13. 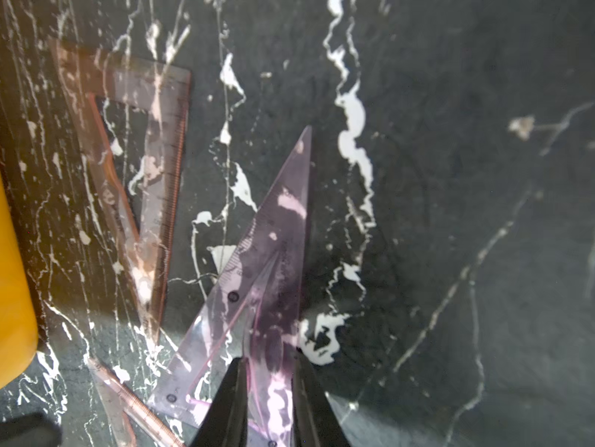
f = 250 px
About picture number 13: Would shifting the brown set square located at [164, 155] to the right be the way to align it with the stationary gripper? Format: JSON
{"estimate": true}

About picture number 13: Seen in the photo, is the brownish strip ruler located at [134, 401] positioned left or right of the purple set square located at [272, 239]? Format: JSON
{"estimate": "left"}

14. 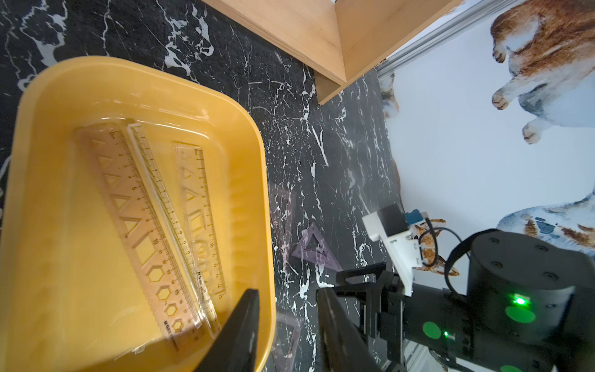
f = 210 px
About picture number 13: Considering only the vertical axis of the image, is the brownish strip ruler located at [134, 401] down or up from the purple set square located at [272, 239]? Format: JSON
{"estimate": "down"}

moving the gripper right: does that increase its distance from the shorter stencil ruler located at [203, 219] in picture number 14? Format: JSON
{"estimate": true}

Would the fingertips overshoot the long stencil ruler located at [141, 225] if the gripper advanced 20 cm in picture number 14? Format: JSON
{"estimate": true}

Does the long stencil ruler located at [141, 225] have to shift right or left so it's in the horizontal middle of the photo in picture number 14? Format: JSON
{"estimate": "right"}

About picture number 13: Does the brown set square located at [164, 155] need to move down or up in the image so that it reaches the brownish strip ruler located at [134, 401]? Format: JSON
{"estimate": "down"}

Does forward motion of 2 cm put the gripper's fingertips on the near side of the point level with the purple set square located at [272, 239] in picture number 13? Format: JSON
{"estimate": false}

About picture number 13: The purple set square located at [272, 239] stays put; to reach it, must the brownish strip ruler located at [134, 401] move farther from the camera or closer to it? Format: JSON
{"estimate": "closer"}

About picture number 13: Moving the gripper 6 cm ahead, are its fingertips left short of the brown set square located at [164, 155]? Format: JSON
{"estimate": false}

